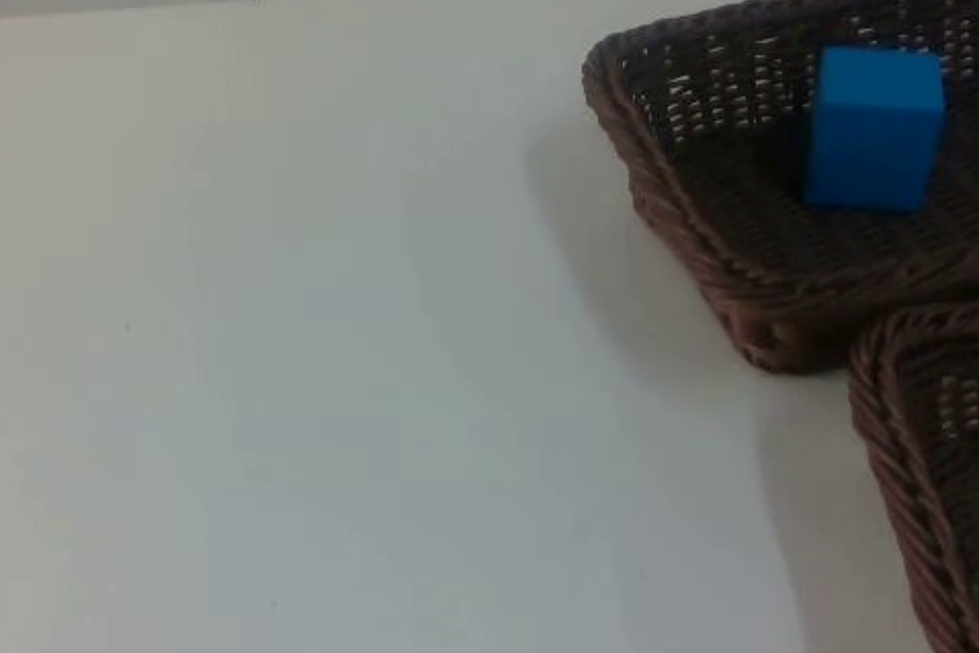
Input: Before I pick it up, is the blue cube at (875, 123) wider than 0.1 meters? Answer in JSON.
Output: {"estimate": false}
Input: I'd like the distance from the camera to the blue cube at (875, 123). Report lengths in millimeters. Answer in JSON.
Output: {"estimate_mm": 526}
